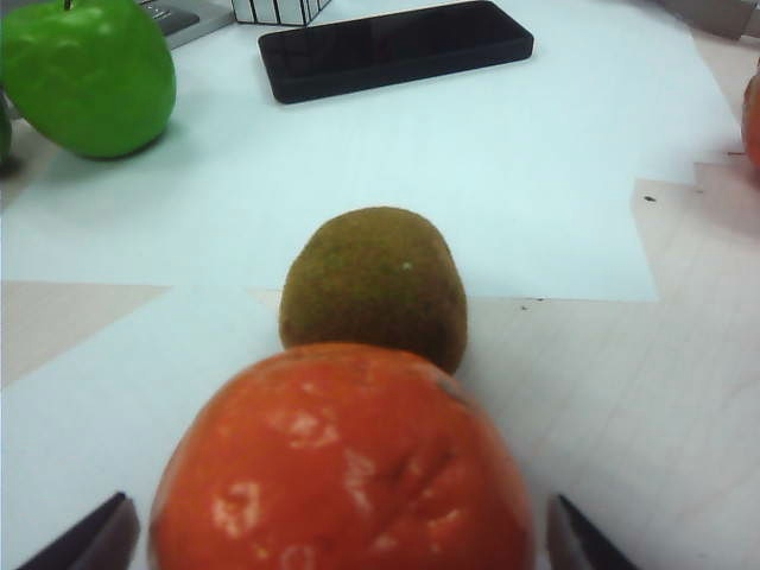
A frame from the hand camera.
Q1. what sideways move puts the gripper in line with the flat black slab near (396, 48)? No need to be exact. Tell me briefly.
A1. 1 centimeter right.

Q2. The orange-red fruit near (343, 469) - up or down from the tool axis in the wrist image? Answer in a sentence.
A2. Go up.

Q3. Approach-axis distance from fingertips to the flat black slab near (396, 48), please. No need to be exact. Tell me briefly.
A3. 31 centimeters in the pointing direction.

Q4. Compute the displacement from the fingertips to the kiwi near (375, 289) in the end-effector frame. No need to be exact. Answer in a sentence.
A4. Move the gripper 0 centimeters right, 1 centimeter up and 6 centimeters forward.

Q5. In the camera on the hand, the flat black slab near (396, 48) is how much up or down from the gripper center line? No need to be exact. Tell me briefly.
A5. Should be 5 centimeters up.

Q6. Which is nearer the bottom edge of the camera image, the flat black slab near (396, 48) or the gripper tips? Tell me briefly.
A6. The gripper tips are closer to the bottom edge than the flat black slab near (396, 48).

